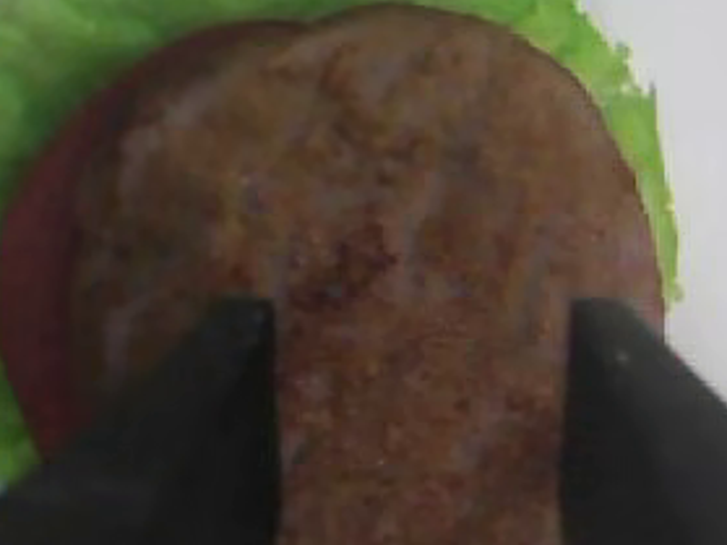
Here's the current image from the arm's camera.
A string stretched from the surface at <720, 475> to the surface at <87, 186> would measure 0.105 m.
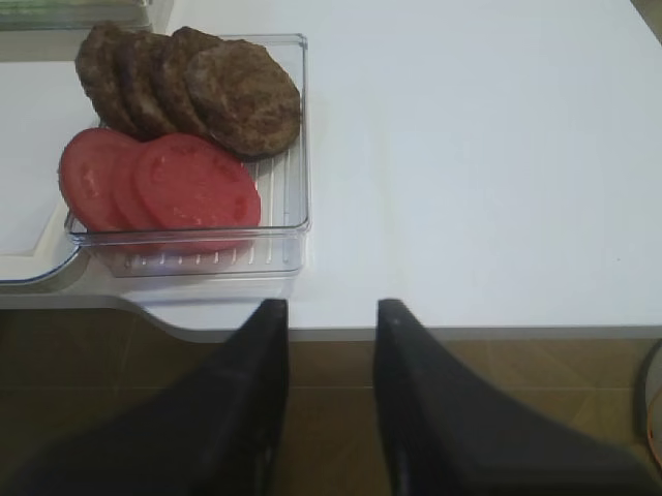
A string stretched from the surface at <472, 381> to the surface at <576, 107> would measure 0.398 m.
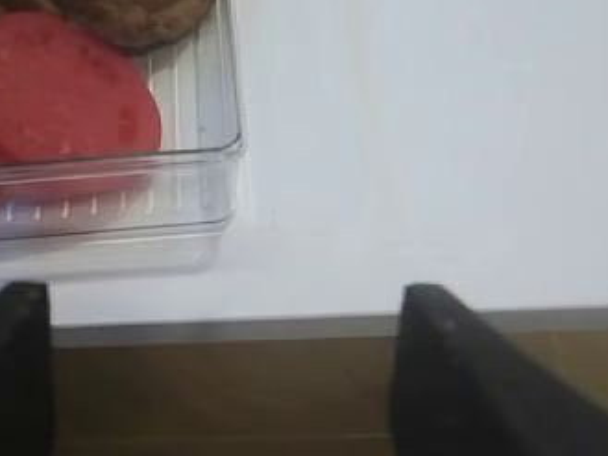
A string stretched from the surface at <233, 444> to the surface at <557, 180> would measure 0.885 m.
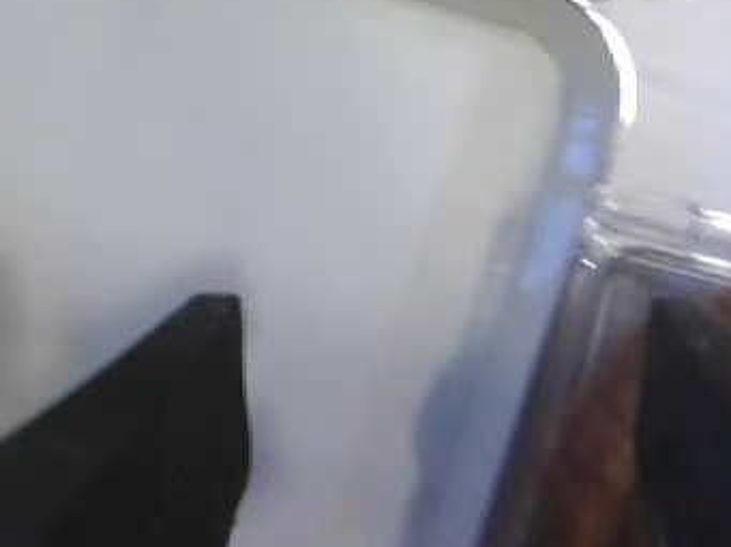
A string stretched from the surface at <1, 503> to the surface at <168, 490> would measure 0.021 m.
